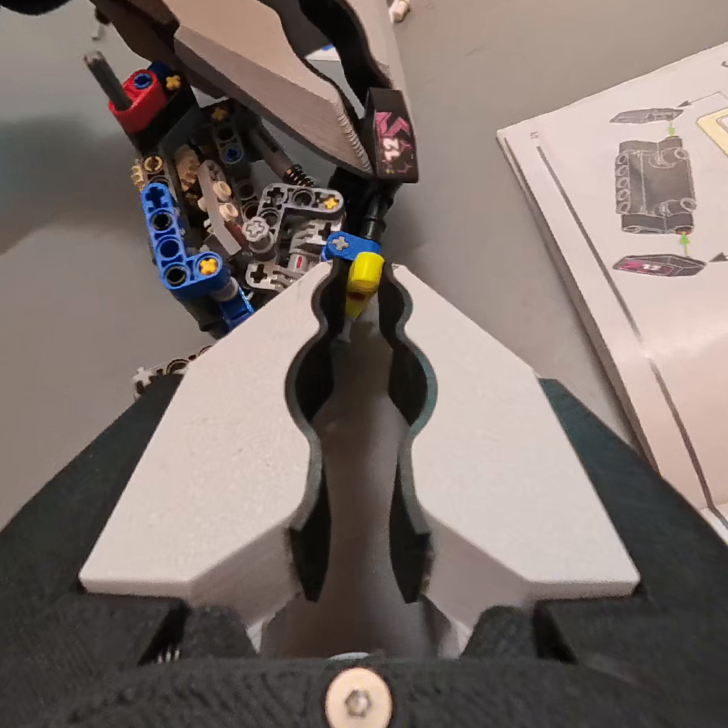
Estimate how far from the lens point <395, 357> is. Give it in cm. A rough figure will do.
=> 10
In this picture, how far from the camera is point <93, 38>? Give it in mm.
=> 334
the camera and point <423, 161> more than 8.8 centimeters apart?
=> yes
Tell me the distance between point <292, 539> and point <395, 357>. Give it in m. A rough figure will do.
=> 0.04
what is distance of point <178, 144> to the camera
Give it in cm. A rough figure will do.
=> 17
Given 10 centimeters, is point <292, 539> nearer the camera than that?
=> yes
